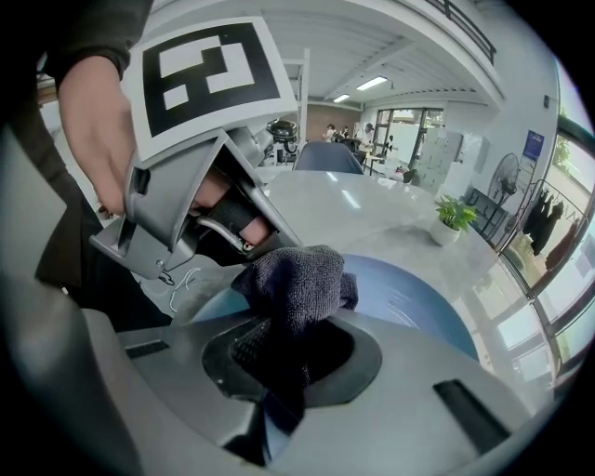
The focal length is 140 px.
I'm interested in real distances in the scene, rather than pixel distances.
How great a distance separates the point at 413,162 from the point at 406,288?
198.61 inches

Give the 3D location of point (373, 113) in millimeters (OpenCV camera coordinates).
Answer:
(3006, -4786, 4122)

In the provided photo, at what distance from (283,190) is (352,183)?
0.232 meters

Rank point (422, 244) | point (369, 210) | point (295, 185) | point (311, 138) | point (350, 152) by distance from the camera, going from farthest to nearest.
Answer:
point (311, 138)
point (350, 152)
point (295, 185)
point (369, 210)
point (422, 244)

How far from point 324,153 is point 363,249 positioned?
0.796 m

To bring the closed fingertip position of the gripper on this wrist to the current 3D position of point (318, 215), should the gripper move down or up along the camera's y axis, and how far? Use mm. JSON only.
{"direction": "up", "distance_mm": 88}

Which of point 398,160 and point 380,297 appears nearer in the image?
point 380,297

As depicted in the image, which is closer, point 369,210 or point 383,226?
point 383,226

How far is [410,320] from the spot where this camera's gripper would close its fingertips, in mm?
131

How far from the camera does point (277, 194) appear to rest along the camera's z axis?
0.332m

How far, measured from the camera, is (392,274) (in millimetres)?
130

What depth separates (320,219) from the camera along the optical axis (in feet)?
0.829

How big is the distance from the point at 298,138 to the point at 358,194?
50.89 inches

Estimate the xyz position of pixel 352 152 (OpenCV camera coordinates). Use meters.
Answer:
(0.593, -0.873, 1.327)

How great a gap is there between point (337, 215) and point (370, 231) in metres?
0.069

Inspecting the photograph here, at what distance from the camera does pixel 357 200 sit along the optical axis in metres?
0.324

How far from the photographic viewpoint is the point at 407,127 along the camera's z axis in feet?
9.961

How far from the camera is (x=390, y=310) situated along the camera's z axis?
0.121m

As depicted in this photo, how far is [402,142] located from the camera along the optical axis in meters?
3.422

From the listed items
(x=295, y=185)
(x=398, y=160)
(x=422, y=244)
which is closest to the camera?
(x=422, y=244)

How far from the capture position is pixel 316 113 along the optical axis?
14.338 ft

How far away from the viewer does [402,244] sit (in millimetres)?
206

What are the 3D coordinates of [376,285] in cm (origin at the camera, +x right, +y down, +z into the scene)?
(8.5, 5.8, 13.5)

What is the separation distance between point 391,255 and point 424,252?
7.7 cm

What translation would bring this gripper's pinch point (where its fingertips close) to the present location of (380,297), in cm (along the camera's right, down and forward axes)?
(9.7, 1.6, 2.4)

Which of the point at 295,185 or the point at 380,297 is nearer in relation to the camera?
the point at 380,297
